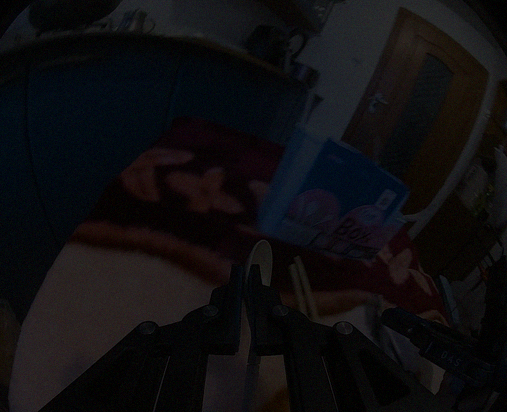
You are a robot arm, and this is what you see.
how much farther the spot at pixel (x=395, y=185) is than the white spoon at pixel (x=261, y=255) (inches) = 1.8
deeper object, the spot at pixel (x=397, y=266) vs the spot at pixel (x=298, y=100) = spot at pixel (x=298, y=100)
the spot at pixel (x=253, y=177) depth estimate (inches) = 12.1
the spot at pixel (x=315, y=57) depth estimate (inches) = 48.3
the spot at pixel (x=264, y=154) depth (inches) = 15.9
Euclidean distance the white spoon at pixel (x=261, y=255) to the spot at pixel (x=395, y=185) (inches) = 6.4
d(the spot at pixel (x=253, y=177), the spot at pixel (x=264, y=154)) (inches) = 4.5
